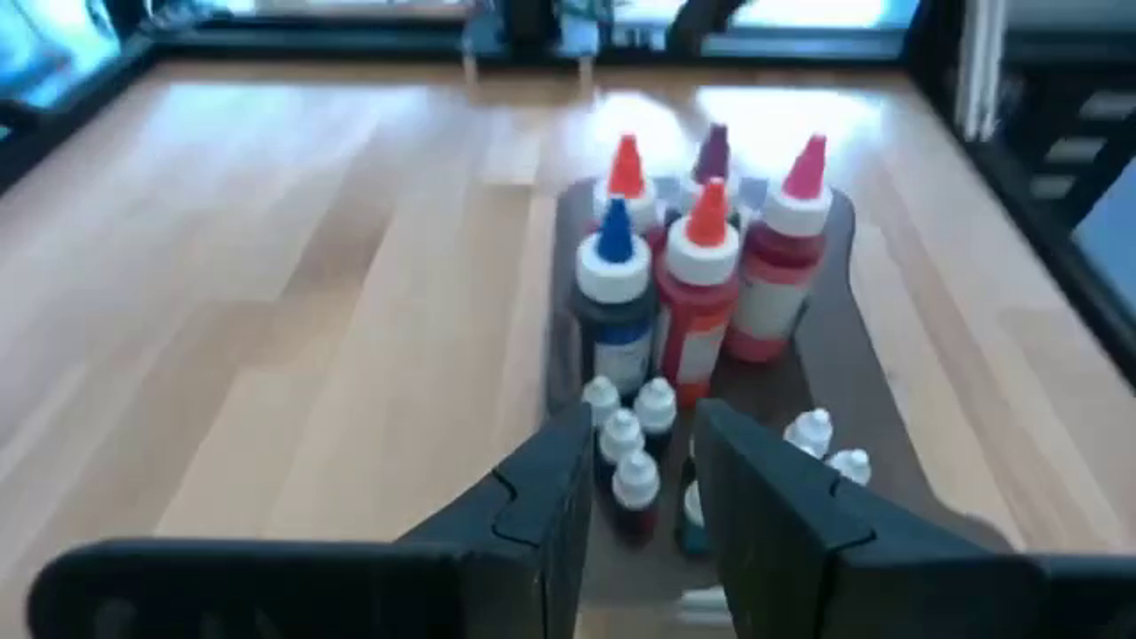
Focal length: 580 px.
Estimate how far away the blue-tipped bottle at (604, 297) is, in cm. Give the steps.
Real size: about 3.4 cm
Edges: (571, 293), (656, 304)
Size in pixels = sqrt((656 - 571)^2 + (304 - 293)^2) = 86 px
Distance from the camera = focal length * real size / size in pixels = 580 * 3.4 / 86 = 22.9 cm
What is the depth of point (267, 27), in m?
0.561
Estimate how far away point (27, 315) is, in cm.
32.6
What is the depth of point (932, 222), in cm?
38.6
